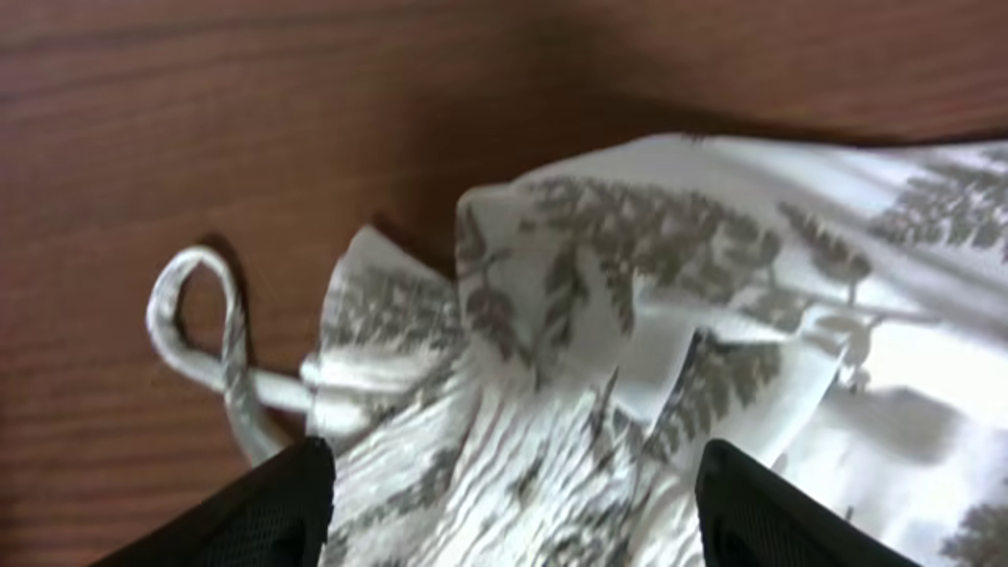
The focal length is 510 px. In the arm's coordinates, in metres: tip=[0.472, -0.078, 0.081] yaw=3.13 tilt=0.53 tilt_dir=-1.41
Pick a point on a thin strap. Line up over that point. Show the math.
Thin strap: pixel (246, 385)
Spot straight below the gripper: (518, 425)
Error right in the image: about -0.105 m
Error up in the image: about 0.001 m
Image right, in the arm's axes = (cos(yaw), sin(yaw)) = (cos(3.13), sin(3.13)) = (-1.000, 0.012)
Image up, in the arm's axes = (-sin(yaw), cos(yaw)) = (-0.012, -1.000)
Move = error right * image right + error up * image up = -0.105 * (-1.000, 0.012) + 0.001 * (-0.012, -1.000) = (0.105, -0.002) m
Goal = tip + move = (0.472, -0.078) + (0.105, -0.002) = (0.577, -0.080) m
Distance to move = sqrt(0.105^2 + (-0.002)^2) = 0.105 m
Lined up to begin with (within 0.02 m)? 0.105 >= 0.02, so no
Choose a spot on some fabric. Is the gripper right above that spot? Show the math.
Fabric: pixel (736, 290)
Spot straight below the gripper: (518, 425)
Error right in the image: about 0.060 m
Error up in the image: about 0.036 m
Image right, in the arm's axes = (cos(yaw), sin(yaw)) = (cos(3.13), sin(3.13)) = (-1.000, 0.012)
Image up, in the arm's axes = (-sin(yaw), cos(yaw)) = (-0.012, -1.000)
Move = error right * image right + error up * image up = 0.060 * (-1.000, 0.012) + 0.036 * (-0.012, -1.000) = (-0.060, -0.035) m
Goal = tip + move = (0.472, -0.078) + (-0.060, -0.035) = (0.412, -0.113) m
Distance to move = sqrt((-0.060)^2 + (-0.035)^2) = 0.069 m
Lined up (within 0.02 m)? 0.069 >= 0.02, so no
